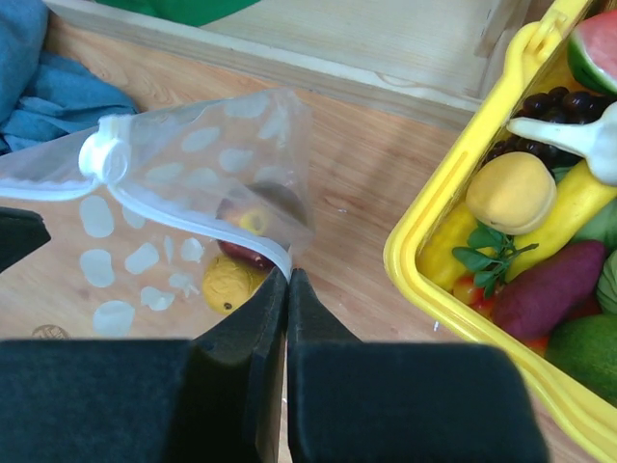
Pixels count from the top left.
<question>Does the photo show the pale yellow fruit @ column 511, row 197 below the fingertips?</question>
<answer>no</answer>
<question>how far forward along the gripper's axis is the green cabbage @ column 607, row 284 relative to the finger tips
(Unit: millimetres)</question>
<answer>70 mm</answer>
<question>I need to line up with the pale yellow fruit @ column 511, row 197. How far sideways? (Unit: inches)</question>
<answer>right: 6 in</answer>
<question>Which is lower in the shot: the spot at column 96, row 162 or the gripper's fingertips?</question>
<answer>the gripper's fingertips</answer>
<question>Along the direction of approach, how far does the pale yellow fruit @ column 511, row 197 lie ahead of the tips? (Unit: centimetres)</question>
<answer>11 cm</answer>
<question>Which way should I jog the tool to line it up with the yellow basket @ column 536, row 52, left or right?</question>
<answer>right</answer>
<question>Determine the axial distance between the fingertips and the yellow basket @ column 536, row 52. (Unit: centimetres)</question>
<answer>11 cm</answer>
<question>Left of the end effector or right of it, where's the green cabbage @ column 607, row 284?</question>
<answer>right</answer>
